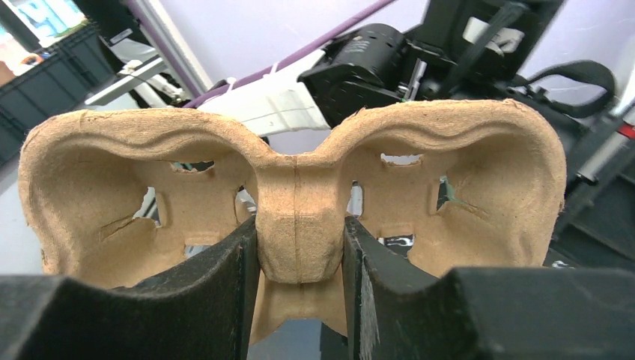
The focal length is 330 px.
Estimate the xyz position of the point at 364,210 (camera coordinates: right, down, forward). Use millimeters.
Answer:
(23, 13, 159)

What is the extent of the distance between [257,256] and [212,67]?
0.62m

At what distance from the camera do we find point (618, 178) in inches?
7.64

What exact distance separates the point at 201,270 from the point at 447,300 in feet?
0.21

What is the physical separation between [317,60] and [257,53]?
1.302 ft

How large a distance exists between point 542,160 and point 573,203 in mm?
110

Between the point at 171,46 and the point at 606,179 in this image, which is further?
the point at 171,46

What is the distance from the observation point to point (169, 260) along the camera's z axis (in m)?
0.16

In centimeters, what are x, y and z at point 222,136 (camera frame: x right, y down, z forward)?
(-3.3, -1.6, 11.0)

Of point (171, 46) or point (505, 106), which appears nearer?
point (505, 106)

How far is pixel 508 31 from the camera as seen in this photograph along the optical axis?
17.9 centimetres

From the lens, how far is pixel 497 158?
0.13 m

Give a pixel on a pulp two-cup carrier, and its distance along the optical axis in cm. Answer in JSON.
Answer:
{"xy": [112, 187], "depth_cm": 14.1}

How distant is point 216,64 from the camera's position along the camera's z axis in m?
0.65

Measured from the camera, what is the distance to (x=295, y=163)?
0.374 feet

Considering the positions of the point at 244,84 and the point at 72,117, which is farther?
the point at 244,84

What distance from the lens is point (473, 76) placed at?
0.21 m

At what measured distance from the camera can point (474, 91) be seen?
220 mm
